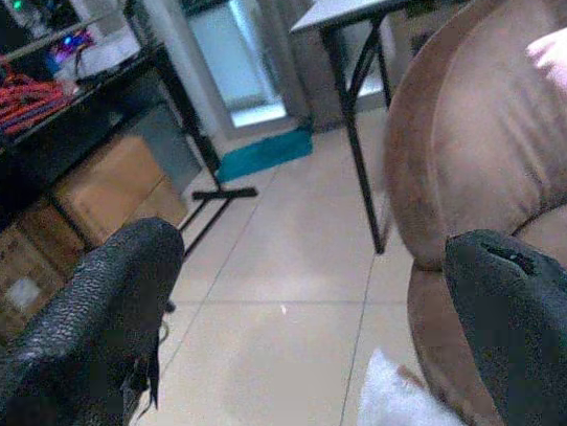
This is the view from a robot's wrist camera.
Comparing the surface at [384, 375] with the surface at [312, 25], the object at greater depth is the surface at [312, 25].
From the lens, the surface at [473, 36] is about 662 mm away.
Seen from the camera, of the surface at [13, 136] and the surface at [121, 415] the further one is the surface at [13, 136].
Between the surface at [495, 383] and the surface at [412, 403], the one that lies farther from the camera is the surface at [412, 403].
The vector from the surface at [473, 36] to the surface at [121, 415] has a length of 740 mm.
